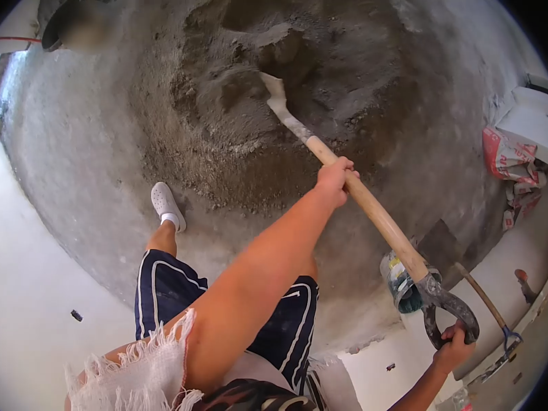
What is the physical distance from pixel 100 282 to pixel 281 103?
6.007 ft

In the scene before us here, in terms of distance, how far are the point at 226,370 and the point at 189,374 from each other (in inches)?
1.74

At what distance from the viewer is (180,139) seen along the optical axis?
0.740 meters

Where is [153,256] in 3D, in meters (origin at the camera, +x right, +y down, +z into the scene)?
(-0.371, 0.156, 0.562)

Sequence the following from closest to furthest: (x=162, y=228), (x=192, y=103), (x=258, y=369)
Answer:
(x=258, y=369) < (x=192, y=103) < (x=162, y=228)

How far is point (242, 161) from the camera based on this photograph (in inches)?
28.54

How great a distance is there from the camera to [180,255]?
3.549 feet

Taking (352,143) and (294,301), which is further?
(352,143)

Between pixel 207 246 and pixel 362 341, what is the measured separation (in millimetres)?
1617

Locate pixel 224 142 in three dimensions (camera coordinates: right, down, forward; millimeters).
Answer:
(-170, -223, 705)

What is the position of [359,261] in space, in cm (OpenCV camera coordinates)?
(52.3, 33.0, 117.2)

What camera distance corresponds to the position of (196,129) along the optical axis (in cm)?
69.9

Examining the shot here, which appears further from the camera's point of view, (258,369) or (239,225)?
(239,225)

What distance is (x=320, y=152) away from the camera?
0.470 metres

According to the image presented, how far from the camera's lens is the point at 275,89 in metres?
0.593

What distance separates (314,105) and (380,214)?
56.6 cm

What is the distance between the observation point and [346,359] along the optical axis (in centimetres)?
156.6

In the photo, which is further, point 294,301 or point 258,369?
point 294,301

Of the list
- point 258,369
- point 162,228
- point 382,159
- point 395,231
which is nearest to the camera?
point 258,369

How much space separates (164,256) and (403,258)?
65.2 cm

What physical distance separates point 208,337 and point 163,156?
879 millimetres

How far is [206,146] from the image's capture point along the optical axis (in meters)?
0.714

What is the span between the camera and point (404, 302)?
962mm
